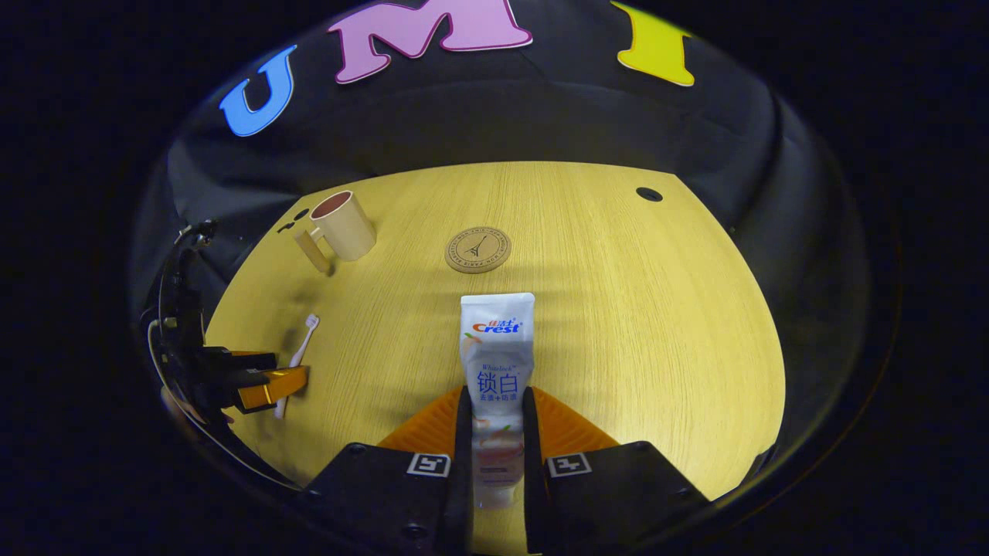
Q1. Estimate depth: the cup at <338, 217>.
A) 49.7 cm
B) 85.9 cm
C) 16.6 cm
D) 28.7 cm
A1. D

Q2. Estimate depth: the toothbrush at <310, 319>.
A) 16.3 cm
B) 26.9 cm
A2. B

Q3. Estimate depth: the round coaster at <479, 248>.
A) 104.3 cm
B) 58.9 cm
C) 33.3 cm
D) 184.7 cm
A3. C

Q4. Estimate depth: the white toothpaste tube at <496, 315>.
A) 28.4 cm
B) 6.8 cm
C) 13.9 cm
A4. C

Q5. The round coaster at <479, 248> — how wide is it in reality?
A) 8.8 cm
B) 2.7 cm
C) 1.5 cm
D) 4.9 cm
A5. A

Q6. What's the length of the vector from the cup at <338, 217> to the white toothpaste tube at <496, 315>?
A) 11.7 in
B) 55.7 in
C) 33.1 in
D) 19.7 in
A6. A

